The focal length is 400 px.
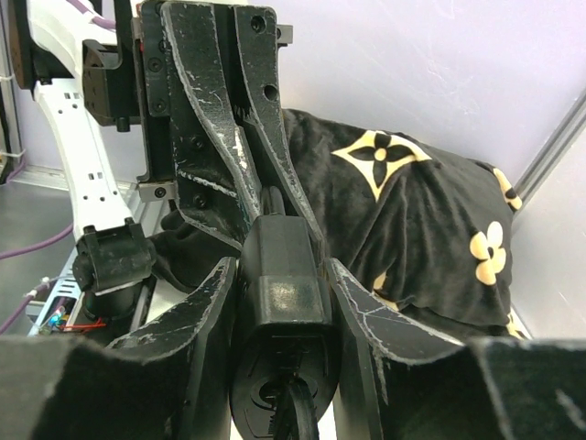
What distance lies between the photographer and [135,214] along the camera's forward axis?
2.352 ft

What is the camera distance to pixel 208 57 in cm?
16.9

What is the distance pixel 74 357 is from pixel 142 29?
169 mm

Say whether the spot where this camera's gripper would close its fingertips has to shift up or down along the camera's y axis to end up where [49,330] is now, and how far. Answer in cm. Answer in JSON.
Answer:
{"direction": "down", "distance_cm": 12.3}

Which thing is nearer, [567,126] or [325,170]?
[325,170]

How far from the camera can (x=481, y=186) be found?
0.67m

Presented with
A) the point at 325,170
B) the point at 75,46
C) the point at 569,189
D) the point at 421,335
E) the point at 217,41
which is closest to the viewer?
the point at 421,335

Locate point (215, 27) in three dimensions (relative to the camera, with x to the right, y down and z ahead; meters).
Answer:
(-0.034, -0.083, 0.171)

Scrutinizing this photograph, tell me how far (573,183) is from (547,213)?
2.96 inches

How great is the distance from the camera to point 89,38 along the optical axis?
0.33m

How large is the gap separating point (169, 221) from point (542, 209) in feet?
2.43

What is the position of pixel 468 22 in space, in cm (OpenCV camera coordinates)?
(29.4, -33.0, 66.2)

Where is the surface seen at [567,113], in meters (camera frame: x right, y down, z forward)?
(0.534, -0.208, 0.771)

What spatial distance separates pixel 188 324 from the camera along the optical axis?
8.5 centimetres

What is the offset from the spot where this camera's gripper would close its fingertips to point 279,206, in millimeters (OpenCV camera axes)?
(-2, -22, 2)

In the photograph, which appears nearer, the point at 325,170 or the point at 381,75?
the point at 325,170

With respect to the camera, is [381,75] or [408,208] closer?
[408,208]

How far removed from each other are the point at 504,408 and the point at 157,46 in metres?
0.18

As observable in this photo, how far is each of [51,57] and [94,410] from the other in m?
0.53

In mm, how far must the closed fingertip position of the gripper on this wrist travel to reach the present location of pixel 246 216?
29

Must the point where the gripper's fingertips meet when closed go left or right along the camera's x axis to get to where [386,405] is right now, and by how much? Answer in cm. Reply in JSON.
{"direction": "right", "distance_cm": 1.8}

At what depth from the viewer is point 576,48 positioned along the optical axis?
698 mm

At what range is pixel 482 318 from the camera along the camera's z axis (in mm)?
672

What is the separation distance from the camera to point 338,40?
66.7 centimetres

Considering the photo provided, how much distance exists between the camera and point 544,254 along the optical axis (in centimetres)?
79.8

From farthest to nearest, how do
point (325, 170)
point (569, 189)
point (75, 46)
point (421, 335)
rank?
point (569, 189) → point (325, 170) → point (75, 46) → point (421, 335)

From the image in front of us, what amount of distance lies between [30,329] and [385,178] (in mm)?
532
